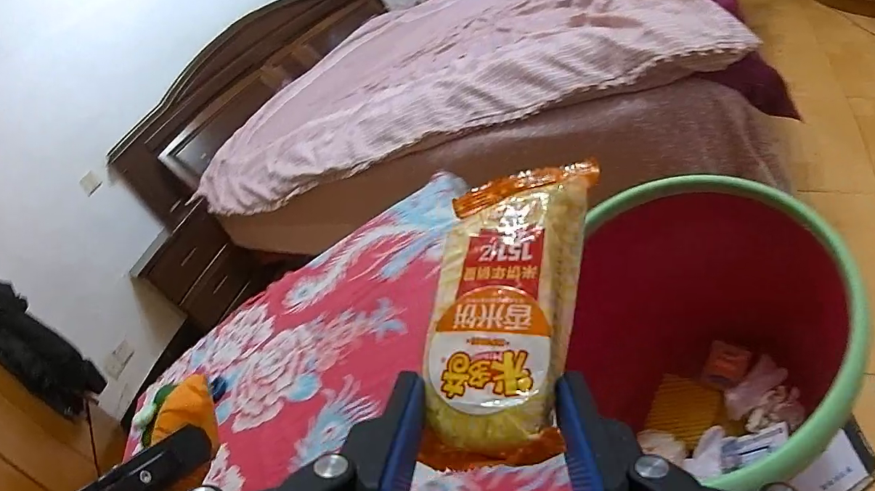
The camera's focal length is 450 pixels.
the bin depth value (inches):
14
est. distance the orange-yellow plastic snack wrapper @ (505, 303) to the bin @ (698, 260) (inches):
11
camera-to-orange-yellow plastic snack wrapper @ (505, 303) distance (inches):
5
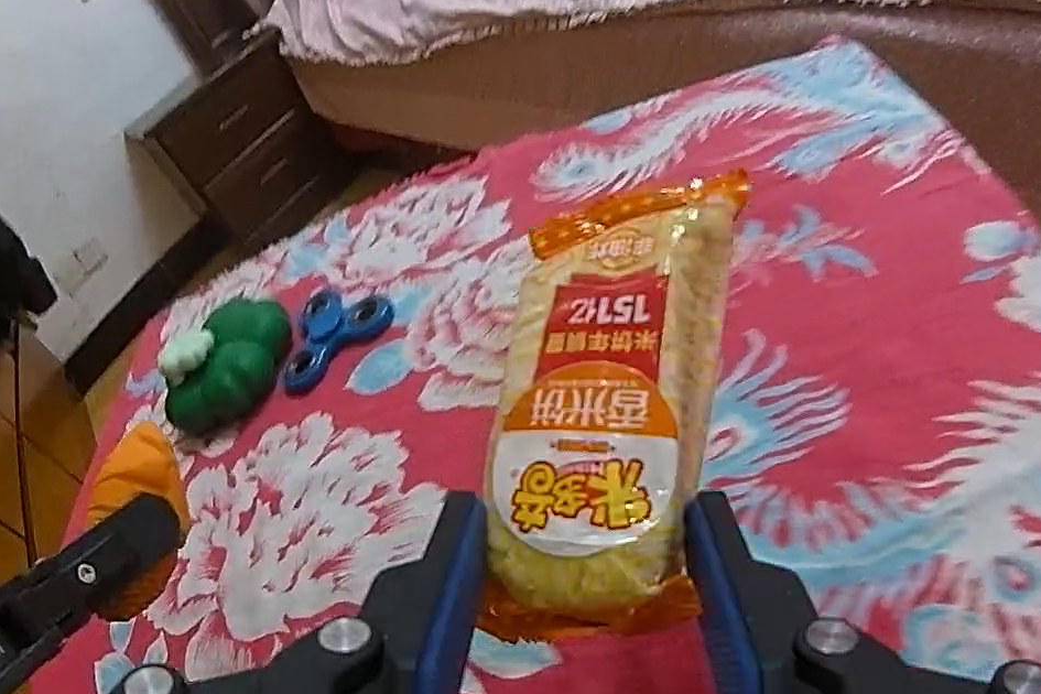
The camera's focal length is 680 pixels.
the floral cloth @ (939, 427) depth value (inches):
8
est. distance the floral cloth @ (939, 427) to the orange-yellow plastic snack wrapper @ (614, 353) (inches):
5
camera-to-orange-yellow plastic snack wrapper @ (614, 353) distance (inches):
5
